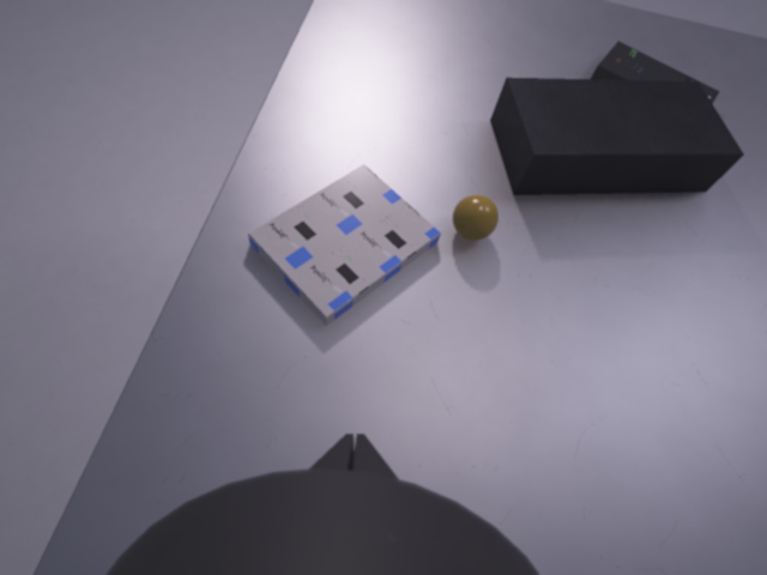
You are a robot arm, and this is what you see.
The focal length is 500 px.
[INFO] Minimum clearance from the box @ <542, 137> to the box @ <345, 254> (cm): 10.6
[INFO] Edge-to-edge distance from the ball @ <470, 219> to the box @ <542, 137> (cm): 4.9
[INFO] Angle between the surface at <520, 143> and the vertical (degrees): 0
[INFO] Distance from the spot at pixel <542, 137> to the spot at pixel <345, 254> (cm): 22.3
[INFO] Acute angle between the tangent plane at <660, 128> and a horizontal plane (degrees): 0
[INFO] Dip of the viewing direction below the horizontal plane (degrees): 59
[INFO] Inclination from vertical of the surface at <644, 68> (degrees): 90
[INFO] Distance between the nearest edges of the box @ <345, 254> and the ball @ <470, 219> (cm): 1.5
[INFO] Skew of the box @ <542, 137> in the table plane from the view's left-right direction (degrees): 7
